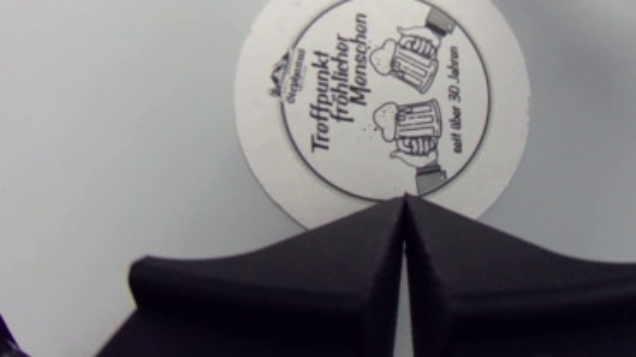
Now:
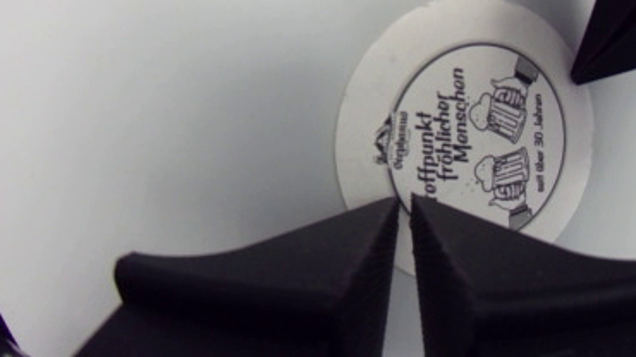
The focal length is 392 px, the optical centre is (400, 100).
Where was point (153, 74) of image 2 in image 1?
out of view
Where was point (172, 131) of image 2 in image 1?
[204, 4]
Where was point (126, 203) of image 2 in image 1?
[147, 68]
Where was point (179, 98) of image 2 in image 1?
out of view
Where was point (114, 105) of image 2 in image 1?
out of view
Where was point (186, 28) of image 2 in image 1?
out of view
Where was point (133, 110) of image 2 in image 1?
out of view
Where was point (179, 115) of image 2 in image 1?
out of view
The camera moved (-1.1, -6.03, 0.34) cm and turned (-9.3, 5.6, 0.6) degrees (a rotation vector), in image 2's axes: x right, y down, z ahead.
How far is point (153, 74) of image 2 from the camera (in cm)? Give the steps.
Match in image 1: out of view, so can't triangulate
Estimated depth ≈ 10.1 cm
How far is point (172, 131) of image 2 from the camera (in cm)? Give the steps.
Match in image 1: (204, 4)
Lens distortion: too large to triangulate
Estimated depth ≈ 10.3 cm
